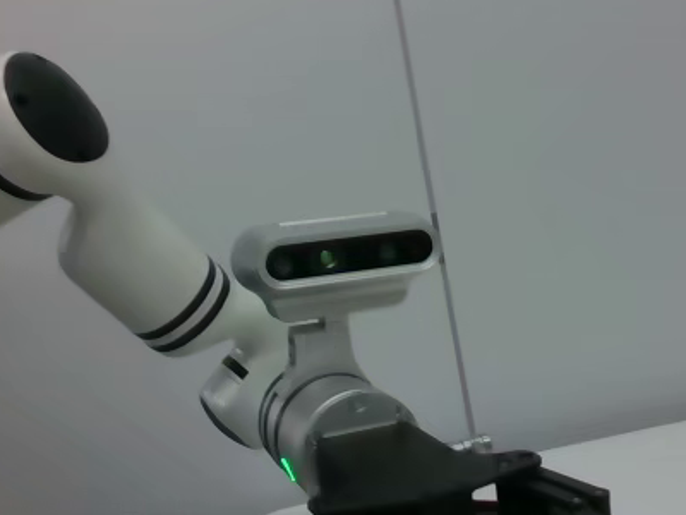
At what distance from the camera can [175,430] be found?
86.9cm

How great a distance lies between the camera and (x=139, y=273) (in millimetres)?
516

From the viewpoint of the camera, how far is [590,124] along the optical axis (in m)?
0.852

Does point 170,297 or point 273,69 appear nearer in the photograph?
point 170,297

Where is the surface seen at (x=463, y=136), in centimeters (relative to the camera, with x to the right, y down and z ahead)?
(10.0, -10.0, 85.2)

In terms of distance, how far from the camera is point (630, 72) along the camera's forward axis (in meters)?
0.846

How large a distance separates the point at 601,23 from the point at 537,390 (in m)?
0.314

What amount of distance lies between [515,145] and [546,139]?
1.03 inches

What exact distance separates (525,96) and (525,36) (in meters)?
0.048

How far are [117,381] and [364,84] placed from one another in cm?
31.2

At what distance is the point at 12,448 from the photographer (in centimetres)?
86.9

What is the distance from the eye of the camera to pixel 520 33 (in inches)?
33.05

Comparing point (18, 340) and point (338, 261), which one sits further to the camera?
point (18, 340)

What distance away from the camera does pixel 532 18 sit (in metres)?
0.838

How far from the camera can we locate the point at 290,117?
84.7cm

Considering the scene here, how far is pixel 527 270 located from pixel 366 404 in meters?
0.417

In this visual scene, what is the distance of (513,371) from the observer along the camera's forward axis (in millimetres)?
885

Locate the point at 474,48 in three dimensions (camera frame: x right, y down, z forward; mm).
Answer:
(107, -170, 841)

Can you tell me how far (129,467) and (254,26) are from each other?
0.373 metres

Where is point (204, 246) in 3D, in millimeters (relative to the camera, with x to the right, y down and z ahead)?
(-112, -9, 862)

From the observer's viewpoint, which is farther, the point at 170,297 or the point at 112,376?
the point at 112,376
